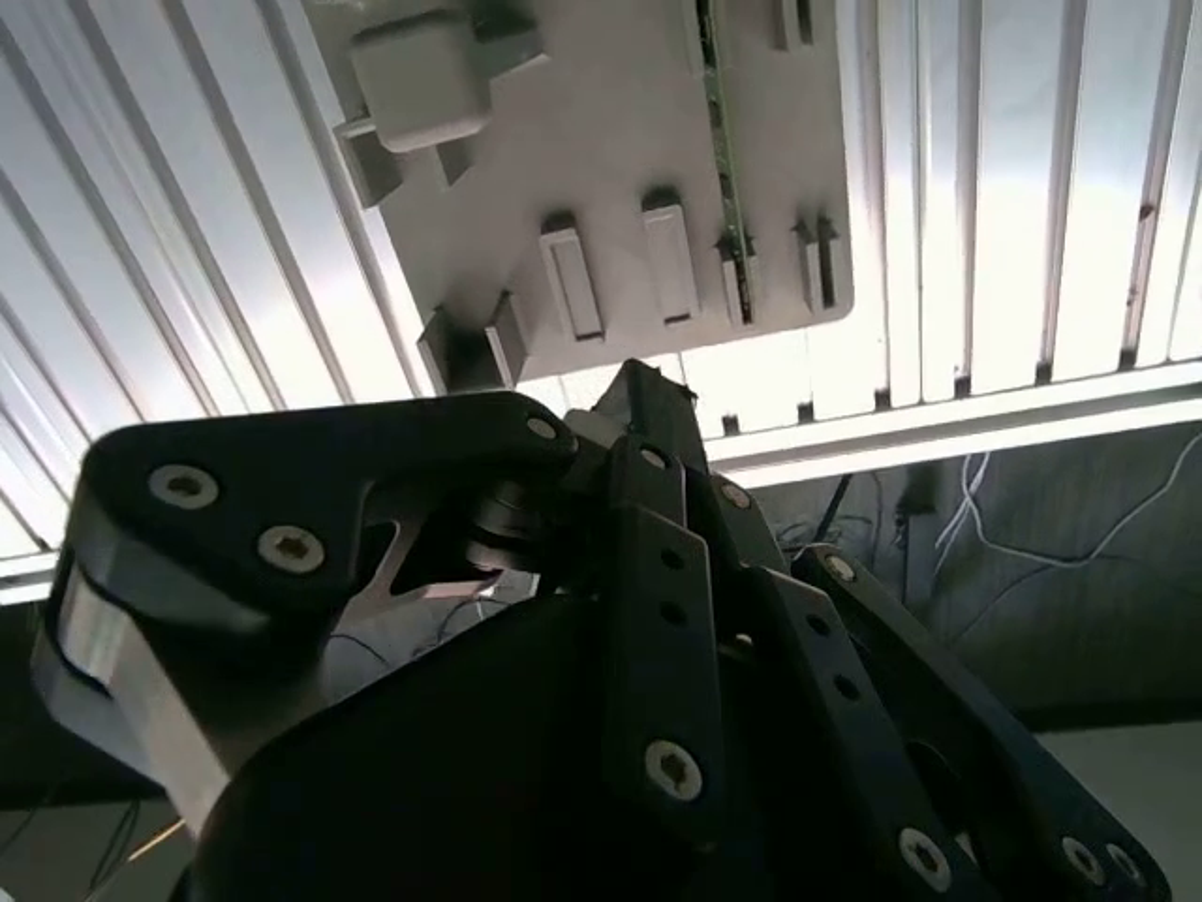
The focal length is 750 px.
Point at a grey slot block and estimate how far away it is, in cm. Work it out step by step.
Pixel: (560, 245)
Opposite edges: (555, 224), (585, 339)
Span in pixels = √((585 − 555)² + (339 − 224)²) = 119 px
Actual span ≈ 5.6 cm
Depth = focal length × actual span / span in pixels = 750 × 5.6 / 119 = 35.3 cm
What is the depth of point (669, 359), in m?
0.381
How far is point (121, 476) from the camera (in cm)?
7.1
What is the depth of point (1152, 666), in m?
1.628
